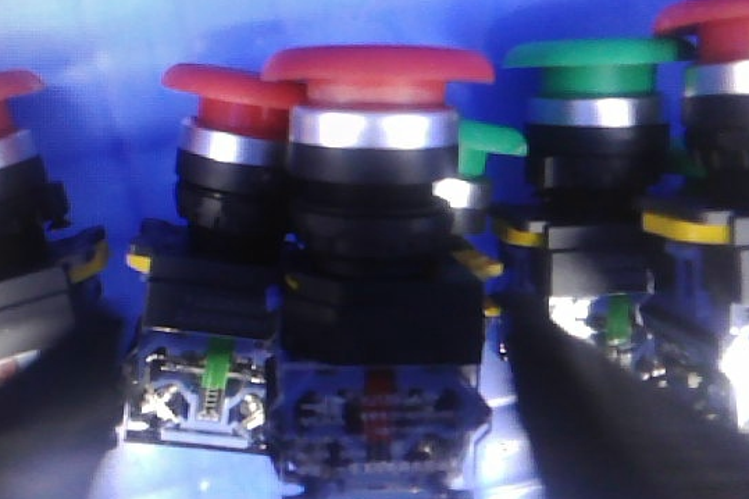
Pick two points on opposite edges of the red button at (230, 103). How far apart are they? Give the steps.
Actual span ≈ 1.2 cm
Edges: (225, 130), (237, 70)
Span in pixels = sqrt((237 - 225)^2 + (130 - 70)^2) = 61 px
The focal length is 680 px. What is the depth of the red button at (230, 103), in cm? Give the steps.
Depth = focal length * actual span / span in pixels = 680 * 1.2 / 61 = 13.4 cm
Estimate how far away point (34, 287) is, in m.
0.131
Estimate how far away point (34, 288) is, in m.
0.131
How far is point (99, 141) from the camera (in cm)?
15.9
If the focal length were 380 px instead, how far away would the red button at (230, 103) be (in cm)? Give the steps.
Depth = focal length * actual span / span in pixels = 380 * 1.2 / 61 = 7.5 cm
